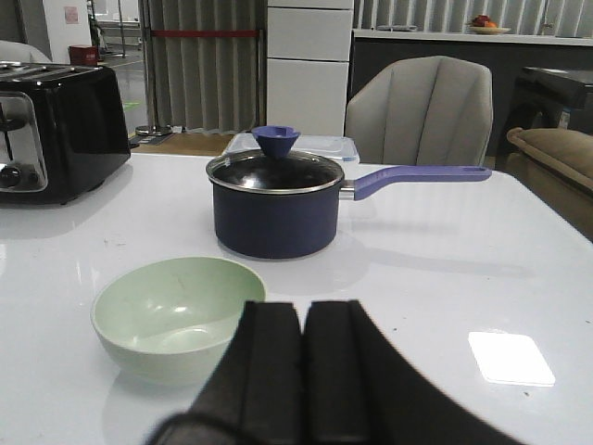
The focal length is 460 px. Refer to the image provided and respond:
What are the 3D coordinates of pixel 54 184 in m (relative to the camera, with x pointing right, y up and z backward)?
(-0.331, 0.037, -0.637)

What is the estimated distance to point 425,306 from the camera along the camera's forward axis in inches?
18.50

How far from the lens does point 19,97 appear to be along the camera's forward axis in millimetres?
594

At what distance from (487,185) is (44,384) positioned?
29.13 inches

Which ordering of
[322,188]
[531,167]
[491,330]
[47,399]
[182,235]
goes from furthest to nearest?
1. [531,167]
2. [182,235]
3. [322,188]
4. [491,330]
5. [47,399]

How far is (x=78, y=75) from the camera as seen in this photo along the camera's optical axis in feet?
2.206

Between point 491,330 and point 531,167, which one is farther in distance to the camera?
point 531,167

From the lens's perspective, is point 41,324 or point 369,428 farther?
point 41,324

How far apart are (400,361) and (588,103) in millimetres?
1913

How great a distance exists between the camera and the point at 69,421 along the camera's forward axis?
323 mm

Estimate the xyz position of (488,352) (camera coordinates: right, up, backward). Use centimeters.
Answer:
(17.3, -12.5, -40.8)

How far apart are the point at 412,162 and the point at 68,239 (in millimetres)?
1268

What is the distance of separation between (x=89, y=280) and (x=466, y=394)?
0.385 m

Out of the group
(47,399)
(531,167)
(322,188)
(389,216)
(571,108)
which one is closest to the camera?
(47,399)

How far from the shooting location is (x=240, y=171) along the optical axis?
56.7 cm

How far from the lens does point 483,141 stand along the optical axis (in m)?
1.363

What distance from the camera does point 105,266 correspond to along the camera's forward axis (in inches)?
20.46

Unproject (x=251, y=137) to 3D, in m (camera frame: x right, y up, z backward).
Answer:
(-0.070, 0.123, -0.759)

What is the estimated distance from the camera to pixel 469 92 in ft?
4.689

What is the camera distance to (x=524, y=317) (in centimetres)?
45.9

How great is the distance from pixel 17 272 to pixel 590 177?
52.72 inches

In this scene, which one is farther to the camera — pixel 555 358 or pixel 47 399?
pixel 555 358

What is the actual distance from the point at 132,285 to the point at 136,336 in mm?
46
